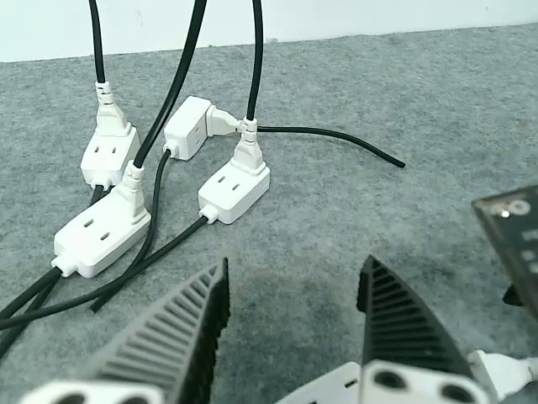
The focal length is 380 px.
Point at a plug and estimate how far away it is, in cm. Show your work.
Pixel: (90, 243)
Edges: (88, 207), (128, 248)
Span in the image = √((128 - 88)² + (248 - 207)²) = 57 px
Actual span ≈ 2.9 cm
Distance = focal length · actual span / span in the image = 380 · 2.9 / 57 = 19.3 cm
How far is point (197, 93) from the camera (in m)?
0.288
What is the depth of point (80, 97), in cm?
27.7
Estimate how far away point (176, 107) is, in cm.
27.3
